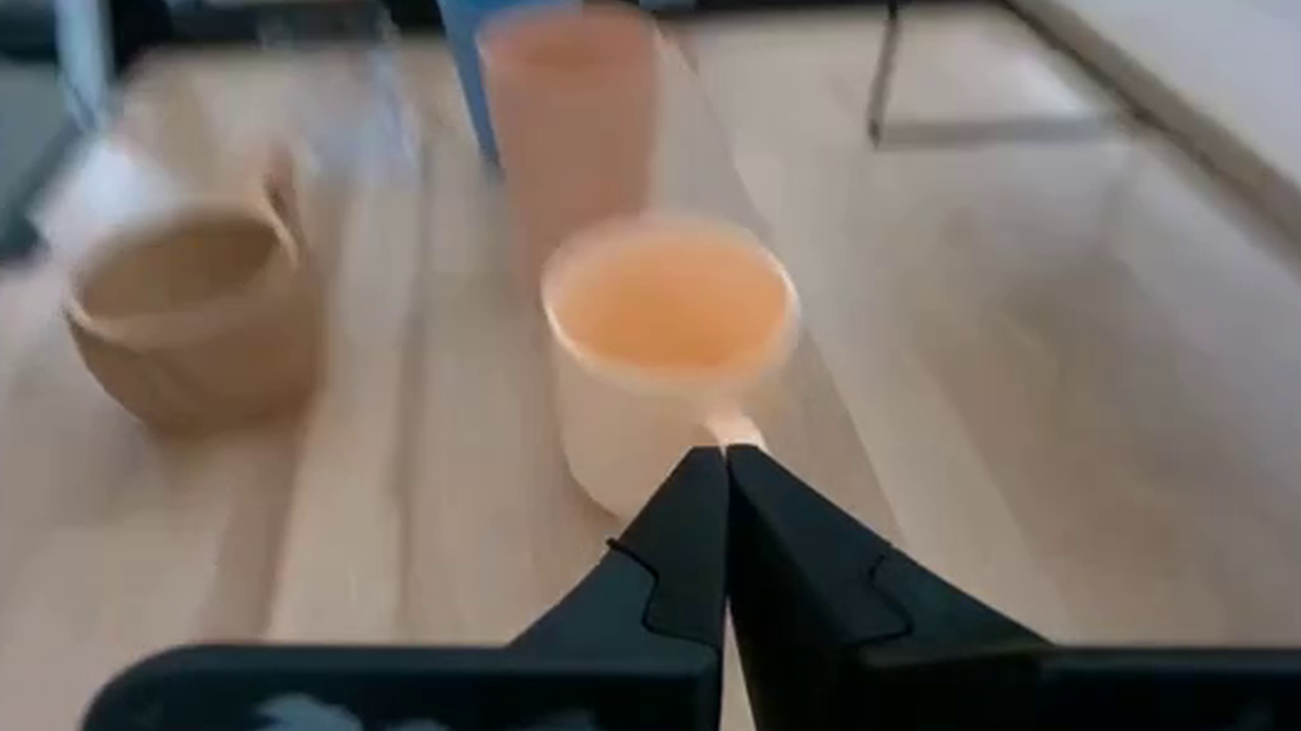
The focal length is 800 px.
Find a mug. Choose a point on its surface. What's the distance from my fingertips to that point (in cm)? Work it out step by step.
Where the fingertips would meet: pixel (720, 478), depth: about 10.9 cm
Mug: pixel (670, 298), depth: about 31.2 cm
Forward = object depth - fingertip depth = 31.2 - 10.9 = 20.3 cm
Right of the fingertips: about 0.0 cm
Down from the fingertips: about -3.5 cm
Total distance = sqrt(forward^2 + right^2 + down^2) = sqrt(20.3^2 + 0.0^2 + (-3.5)^2) = 20.6 cm
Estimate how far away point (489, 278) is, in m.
0.421
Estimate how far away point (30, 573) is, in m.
0.292
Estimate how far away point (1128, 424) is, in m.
0.350
